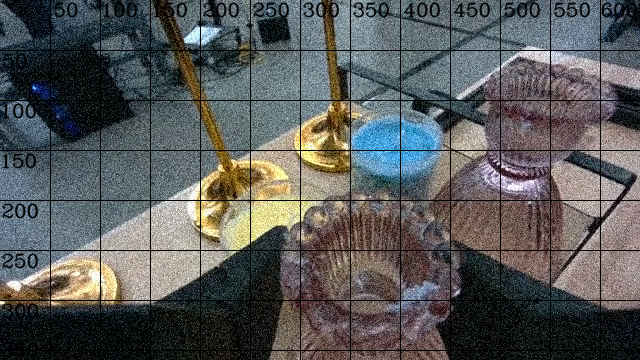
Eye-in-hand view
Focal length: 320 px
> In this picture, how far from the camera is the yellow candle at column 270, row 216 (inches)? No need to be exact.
6
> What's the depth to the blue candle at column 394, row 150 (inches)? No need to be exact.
7
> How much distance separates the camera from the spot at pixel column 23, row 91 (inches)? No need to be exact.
76
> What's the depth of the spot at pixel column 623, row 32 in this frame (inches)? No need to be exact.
95
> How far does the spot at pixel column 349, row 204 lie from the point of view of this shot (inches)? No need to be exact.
3
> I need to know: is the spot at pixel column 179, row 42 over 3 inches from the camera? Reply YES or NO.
YES
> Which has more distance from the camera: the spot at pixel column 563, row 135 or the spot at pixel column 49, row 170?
spot at pixel column 49, row 170
